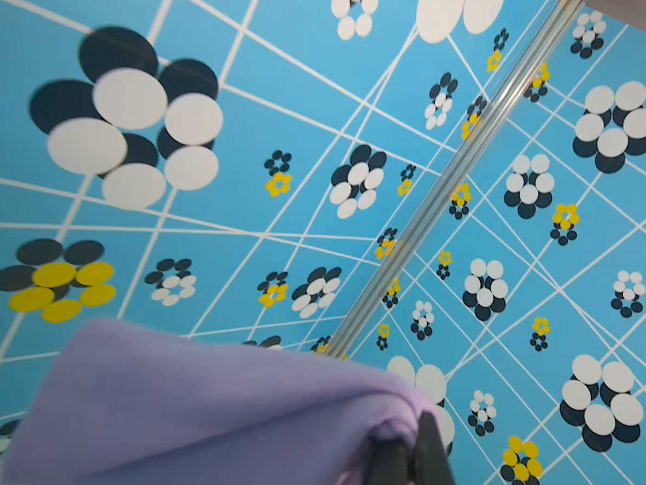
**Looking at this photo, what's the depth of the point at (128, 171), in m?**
around 0.424 m

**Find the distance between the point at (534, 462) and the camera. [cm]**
around 62.6 cm

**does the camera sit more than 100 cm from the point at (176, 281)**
no

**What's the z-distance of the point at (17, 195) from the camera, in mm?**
around 390 mm

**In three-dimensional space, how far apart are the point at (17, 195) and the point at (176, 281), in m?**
around 0.200 m

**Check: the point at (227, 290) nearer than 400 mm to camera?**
no

